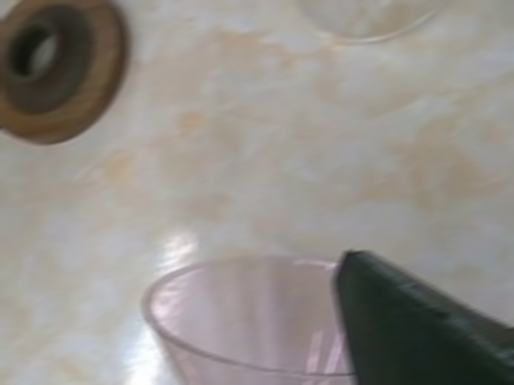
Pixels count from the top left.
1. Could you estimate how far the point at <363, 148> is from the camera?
Roughly 0.354 m.
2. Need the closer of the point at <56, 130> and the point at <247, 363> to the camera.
The point at <247, 363>.
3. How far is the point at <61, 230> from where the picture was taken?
Roughly 0.409 m.
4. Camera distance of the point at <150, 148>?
Roughly 0.398 m.
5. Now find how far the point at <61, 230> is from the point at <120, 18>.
Roughly 0.126 m.
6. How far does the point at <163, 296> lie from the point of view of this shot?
Roughly 0.375 m.
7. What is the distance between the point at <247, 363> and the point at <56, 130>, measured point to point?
Roughly 0.168 m.
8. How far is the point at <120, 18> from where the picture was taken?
Roughly 0.416 m.
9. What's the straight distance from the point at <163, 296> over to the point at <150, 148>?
Roughly 0.080 m.
